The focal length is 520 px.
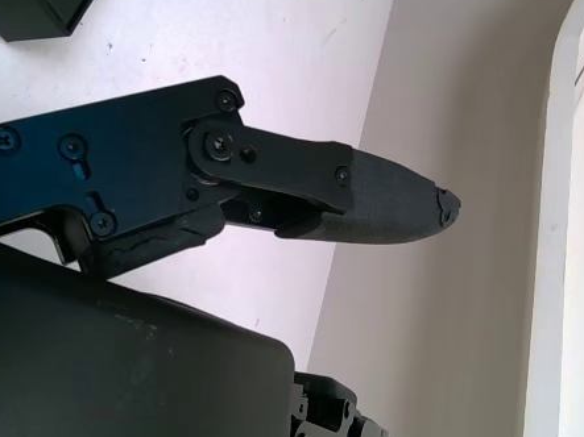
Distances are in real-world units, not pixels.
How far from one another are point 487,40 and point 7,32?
3.284 feet

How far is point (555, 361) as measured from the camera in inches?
23.58

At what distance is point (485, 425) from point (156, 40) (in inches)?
23.78

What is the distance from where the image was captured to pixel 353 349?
75.1cm

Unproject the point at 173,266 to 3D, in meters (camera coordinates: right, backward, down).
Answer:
(-0.084, -0.363, 0.034)

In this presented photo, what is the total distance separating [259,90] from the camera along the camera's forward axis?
0.476 metres

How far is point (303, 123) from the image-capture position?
604mm

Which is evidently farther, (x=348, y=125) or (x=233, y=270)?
(x=348, y=125)

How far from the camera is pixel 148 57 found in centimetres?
31.2

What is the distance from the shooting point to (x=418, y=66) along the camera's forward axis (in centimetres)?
102.9

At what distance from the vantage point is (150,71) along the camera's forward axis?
316 millimetres

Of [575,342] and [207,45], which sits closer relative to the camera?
[207,45]

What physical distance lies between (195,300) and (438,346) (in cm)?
44.5

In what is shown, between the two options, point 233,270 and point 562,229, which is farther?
point 562,229

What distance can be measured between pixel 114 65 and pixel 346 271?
0.579 meters

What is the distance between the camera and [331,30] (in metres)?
0.665

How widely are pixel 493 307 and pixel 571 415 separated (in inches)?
6.17

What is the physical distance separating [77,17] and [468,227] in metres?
0.716

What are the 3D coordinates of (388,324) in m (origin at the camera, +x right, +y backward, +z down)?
(0.137, -0.759, 0.152)

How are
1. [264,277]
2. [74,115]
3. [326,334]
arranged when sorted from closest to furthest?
[74,115] → [264,277] → [326,334]

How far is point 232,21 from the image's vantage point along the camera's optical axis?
411 mm

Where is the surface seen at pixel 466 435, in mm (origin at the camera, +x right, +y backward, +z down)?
(218, -670, 273)

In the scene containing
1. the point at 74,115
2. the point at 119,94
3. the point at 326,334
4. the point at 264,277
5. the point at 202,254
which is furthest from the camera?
the point at 326,334
